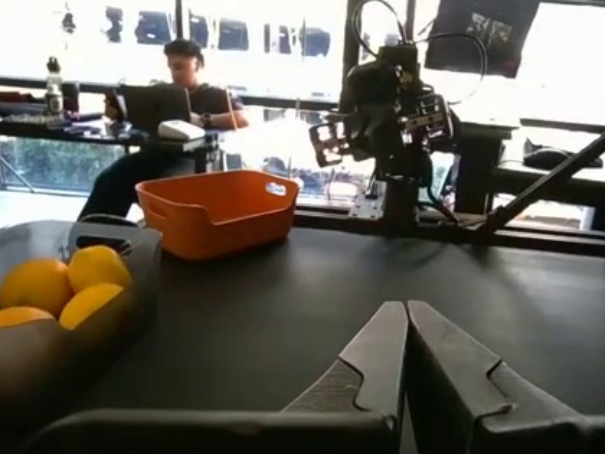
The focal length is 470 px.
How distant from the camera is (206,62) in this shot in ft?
9.496

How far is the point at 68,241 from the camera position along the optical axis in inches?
19.18

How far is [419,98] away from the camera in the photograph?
0.613 metres

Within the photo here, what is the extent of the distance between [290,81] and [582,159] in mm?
2402

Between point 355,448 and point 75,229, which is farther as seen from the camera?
point 75,229

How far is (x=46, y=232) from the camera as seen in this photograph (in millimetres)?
485

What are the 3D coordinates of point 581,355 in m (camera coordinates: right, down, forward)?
(0.265, 0.122, 0.408)

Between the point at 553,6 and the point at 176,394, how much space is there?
3005mm

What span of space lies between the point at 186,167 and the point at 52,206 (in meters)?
1.480

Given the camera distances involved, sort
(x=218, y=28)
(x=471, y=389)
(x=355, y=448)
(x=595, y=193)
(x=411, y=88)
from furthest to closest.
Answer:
1. (x=218, y=28)
2. (x=595, y=193)
3. (x=411, y=88)
4. (x=471, y=389)
5. (x=355, y=448)

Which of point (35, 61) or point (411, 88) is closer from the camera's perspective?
point (411, 88)

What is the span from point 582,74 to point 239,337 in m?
2.942

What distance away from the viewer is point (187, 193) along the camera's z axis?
709mm

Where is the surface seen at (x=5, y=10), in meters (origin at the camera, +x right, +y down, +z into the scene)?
(-1.684, -1.236, 2.930)

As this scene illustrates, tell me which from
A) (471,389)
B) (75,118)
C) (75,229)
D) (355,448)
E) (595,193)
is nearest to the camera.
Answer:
(355,448)

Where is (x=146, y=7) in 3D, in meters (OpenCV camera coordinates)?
(-0.881, -1.254, 2.830)

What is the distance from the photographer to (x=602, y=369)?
386 millimetres

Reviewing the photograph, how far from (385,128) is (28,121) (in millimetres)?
1976

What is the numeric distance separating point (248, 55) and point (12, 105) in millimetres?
1232

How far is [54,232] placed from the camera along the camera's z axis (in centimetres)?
48.6

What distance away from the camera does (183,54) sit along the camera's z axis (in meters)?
2.452

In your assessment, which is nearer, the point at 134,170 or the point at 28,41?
the point at 134,170

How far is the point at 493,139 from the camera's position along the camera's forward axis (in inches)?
38.32
